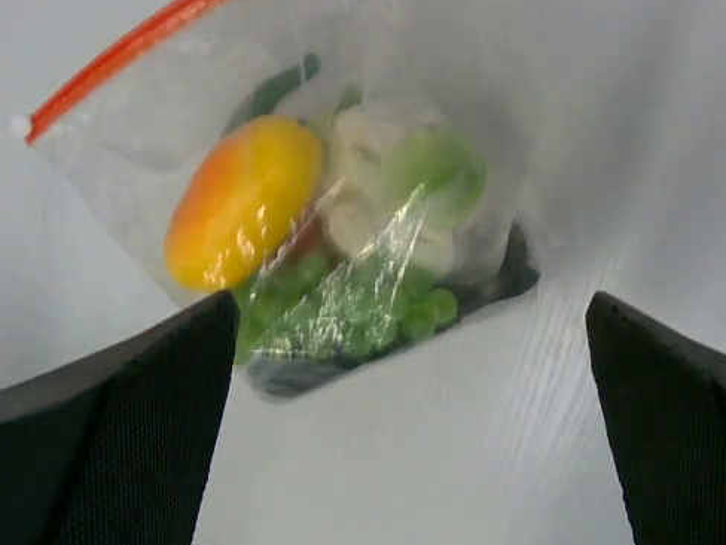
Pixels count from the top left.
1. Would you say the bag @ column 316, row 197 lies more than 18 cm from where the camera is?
Yes
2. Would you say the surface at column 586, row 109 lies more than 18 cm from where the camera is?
Yes
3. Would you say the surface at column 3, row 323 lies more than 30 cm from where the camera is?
Yes
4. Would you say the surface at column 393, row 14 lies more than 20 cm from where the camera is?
Yes
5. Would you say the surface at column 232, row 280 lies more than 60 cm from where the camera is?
No
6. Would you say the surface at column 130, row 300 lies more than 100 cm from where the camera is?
No
